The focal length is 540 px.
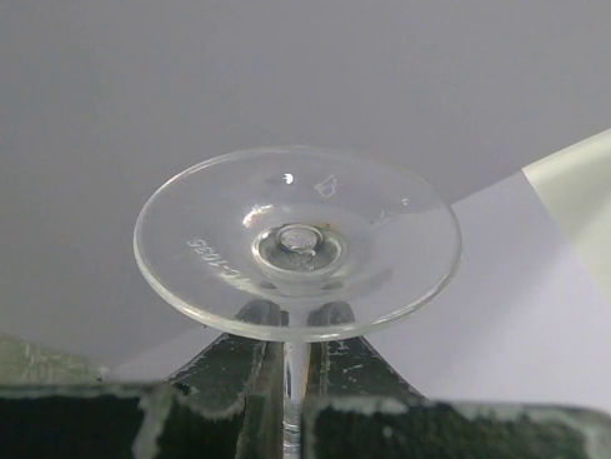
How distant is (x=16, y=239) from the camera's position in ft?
2.271

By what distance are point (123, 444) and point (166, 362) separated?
1.082m

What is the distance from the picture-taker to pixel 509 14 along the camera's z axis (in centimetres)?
63.3

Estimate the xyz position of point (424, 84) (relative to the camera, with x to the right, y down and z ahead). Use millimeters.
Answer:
(154, -187, 691)

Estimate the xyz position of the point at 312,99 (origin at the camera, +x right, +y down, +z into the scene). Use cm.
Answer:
(1.0, -15.7, 65.3)

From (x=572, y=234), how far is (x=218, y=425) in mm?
1010

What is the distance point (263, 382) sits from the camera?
0.263 feet

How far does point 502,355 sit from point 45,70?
2.488 feet

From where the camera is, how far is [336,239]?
0.112 m

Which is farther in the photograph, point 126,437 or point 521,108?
point 521,108

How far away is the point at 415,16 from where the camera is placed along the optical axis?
0.592 metres

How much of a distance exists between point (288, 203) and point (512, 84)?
72.7cm

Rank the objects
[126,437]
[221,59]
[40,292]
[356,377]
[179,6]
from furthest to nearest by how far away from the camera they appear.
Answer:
[40,292]
[221,59]
[179,6]
[356,377]
[126,437]

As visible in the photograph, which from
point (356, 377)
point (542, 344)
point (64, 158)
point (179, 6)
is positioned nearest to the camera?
point (356, 377)

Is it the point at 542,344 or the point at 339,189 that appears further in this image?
the point at 542,344

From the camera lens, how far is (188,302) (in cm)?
9.5

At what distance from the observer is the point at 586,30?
702mm

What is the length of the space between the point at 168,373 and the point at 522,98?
796 millimetres

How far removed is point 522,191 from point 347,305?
944 mm

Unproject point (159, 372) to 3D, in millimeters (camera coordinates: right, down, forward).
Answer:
(-281, 275, 1053)

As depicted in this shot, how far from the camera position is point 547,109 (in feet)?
2.749

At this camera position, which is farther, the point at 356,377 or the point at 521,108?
the point at 521,108

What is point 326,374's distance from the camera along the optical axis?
3.26 inches
